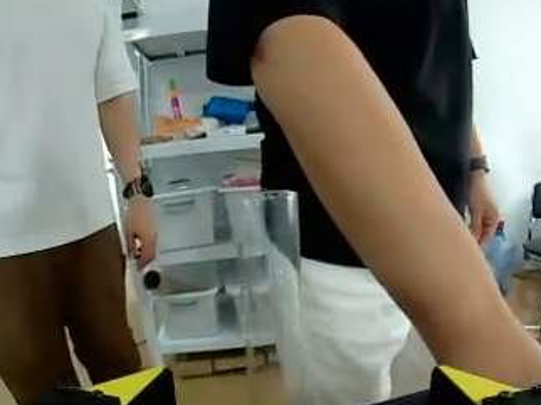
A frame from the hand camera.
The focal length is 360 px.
further back: the surface at (229, 111) or the surface at (73, 234) ... The surface at (229, 111).
further back: the surface at (535, 7) or the surface at (227, 252) ... The surface at (535, 7).
the surface at (519, 219) distance to camera ... 1.97 m.
the surface at (504, 69)–the surface at (504, 2) distance ... 0.49 m.
the surface at (519, 219) to the surface at (73, 234) dist ... 2.46 m.
the surface at (504, 69) camera distance ... 1.78 m.
depth reading for the surface at (504, 2) ... 1.67 m.
